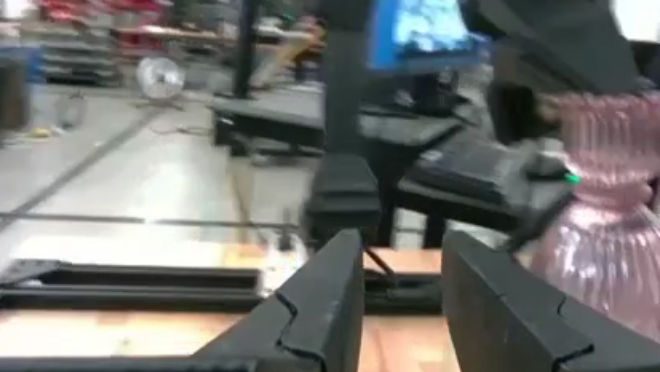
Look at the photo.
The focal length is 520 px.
Is the camera closer to point (0, 331) than to point (401, 118)? Answer in JSON. Answer: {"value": true}
Could you estimate how far point (0, 222) is from the camera in cm? Answer in JSON. Answer: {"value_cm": 267}
What's the straight distance from point (401, 118) over to point (173, 35) in cm? Answer in JSON. Answer: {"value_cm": 464}
